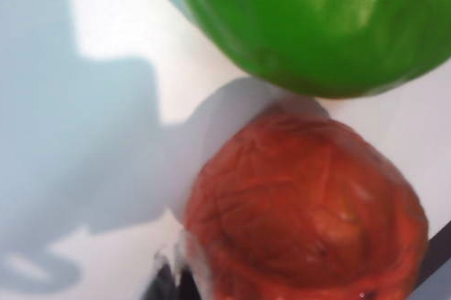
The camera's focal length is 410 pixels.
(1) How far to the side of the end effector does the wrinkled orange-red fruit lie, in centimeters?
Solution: Close to 3.3 cm right.
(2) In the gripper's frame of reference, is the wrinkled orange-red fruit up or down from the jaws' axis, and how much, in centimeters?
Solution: Nudge it 0.4 cm up.
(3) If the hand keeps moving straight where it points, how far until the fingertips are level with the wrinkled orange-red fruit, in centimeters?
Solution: 1.4 cm along the approach axis.
